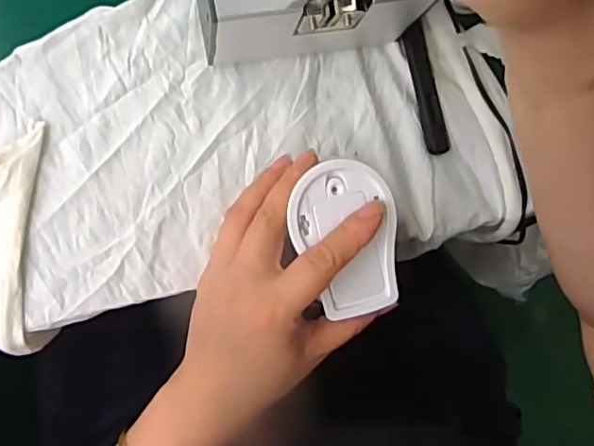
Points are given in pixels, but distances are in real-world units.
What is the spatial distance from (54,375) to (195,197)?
0.26 meters

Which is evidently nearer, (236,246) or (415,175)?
(236,246)

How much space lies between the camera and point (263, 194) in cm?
34.1

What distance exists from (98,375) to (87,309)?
195 millimetres

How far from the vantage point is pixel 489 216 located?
0.40 m

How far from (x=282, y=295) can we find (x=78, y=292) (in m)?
0.13

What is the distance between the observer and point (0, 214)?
340 mm

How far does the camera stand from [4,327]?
0.34m

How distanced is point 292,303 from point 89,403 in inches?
11.80

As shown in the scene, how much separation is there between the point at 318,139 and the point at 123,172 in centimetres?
12.6

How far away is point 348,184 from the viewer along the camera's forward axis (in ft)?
1.09

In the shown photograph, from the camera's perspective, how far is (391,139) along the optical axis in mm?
392

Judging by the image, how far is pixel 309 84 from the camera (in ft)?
1.26

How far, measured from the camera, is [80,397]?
1.697 ft

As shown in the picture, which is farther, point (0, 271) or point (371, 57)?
point (371, 57)

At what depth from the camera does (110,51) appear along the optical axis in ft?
1.18

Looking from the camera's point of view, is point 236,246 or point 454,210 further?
point 454,210

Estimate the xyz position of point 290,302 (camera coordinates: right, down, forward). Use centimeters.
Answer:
(-0.3, 4.2, 31.0)

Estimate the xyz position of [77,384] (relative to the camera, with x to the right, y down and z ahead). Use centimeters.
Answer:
(-19.5, 14.4, 51.8)

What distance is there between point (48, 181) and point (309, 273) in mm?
171

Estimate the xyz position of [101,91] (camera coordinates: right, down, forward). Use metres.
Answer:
(-0.121, -0.082, 0.360)
